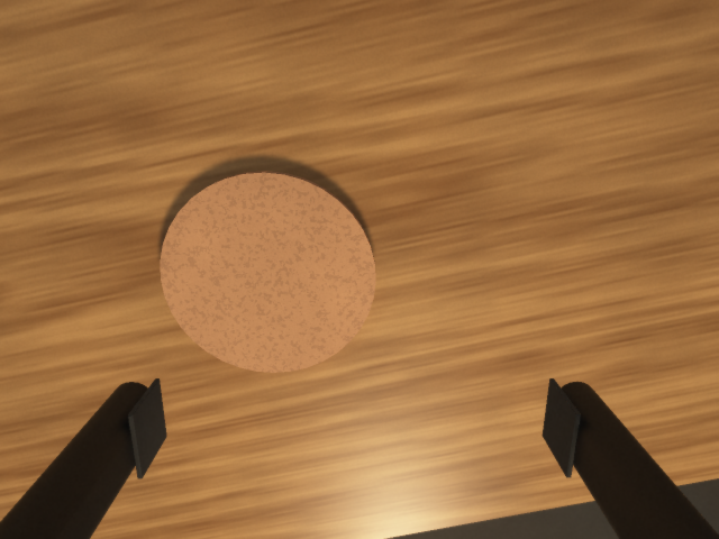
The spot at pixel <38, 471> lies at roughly 0.246 metres from the camera.
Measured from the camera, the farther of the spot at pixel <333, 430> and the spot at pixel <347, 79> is the spot at pixel <333, 430>.
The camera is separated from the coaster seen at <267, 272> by 0.208 metres.
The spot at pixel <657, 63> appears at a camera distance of 0.187 metres.
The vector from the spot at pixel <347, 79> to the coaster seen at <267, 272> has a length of 0.083 metres.
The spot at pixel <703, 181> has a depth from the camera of 0.203 metres.
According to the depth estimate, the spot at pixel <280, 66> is 0.184 metres from the camera.
